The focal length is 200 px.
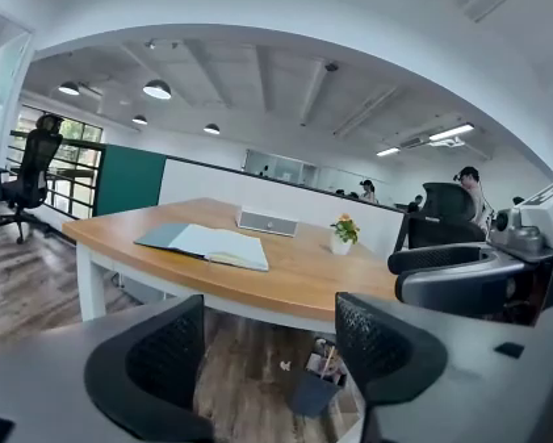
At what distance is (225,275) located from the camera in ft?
1.273

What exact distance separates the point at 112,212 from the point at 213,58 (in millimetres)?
4194

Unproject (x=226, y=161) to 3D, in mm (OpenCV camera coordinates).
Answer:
(-1600, -1921, 6021)

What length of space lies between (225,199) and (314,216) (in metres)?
0.625

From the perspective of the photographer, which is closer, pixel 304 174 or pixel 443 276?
pixel 443 276

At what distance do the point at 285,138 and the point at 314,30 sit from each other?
16.188 feet

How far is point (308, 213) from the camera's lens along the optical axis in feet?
4.415

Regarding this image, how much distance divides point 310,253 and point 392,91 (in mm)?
4363

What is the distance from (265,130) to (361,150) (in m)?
3.195

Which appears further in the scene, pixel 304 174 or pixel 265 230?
pixel 304 174

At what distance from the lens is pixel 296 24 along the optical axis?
1.137 metres

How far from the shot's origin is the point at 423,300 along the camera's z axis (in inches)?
4.82

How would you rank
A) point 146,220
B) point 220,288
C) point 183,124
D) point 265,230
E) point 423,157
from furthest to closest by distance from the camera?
1. point 183,124
2. point 423,157
3. point 265,230
4. point 146,220
5. point 220,288

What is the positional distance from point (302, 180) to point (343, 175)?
4.404 ft

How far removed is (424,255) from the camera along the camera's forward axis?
179mm

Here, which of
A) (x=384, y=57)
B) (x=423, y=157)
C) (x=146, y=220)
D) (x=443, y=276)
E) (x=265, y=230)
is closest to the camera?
(x=443, y=276)

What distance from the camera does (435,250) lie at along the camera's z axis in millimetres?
172

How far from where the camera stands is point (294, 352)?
1.152 meters

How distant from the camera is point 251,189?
131.7 cm

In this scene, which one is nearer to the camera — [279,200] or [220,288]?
[220,288]

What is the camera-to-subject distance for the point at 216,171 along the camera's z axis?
129.6cm

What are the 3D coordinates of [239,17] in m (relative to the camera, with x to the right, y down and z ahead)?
(-0.298, -1.651, 1.120)

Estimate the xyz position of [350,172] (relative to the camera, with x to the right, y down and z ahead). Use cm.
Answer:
(240.0, -155.4, 609.8)
